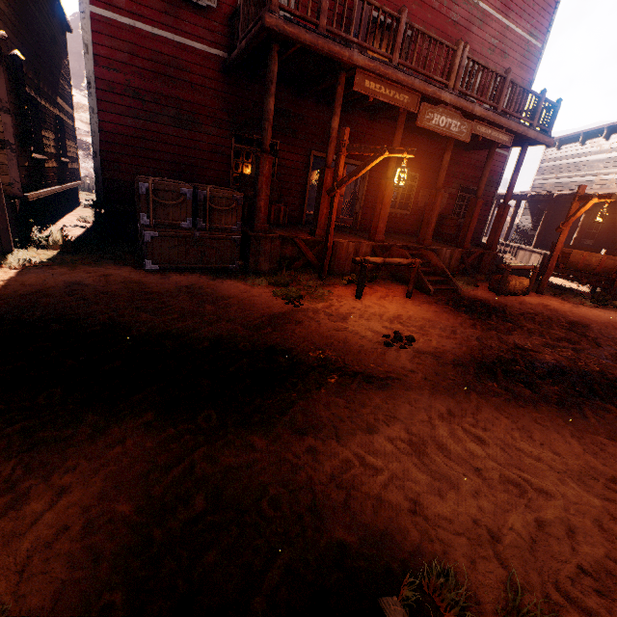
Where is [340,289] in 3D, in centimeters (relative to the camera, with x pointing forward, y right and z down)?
(725, 76, -44)

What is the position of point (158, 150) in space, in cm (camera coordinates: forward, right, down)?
(805, -391, -412)

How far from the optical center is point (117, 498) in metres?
1.96

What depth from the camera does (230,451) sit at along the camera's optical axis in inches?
95.6

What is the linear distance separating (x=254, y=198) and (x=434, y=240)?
26.9ft

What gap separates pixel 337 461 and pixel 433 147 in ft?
42.9

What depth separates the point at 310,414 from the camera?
300 centimetres

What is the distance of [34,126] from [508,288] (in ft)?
46.4

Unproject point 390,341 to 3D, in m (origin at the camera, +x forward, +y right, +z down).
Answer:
(4.83, 1.29, 0.52)

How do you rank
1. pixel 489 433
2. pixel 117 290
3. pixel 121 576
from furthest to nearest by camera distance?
pixel 117 290 > pixel 489 433 > pixel 121 576

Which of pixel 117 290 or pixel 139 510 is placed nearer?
pixel 139 510

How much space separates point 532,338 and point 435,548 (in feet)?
17.8

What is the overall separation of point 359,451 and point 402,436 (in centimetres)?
50

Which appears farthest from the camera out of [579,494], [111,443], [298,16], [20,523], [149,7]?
[149,7]

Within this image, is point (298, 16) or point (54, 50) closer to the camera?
point (298, 16)

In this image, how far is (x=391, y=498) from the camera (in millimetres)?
2217

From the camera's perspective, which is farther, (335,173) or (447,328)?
(335,173)

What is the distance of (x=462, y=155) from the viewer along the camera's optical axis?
42.4 ft

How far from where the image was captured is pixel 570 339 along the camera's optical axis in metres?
6.25

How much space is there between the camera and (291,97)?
908 cm

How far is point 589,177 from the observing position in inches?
617

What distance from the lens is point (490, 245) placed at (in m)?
11.6

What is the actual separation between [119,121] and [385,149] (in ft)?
21.1
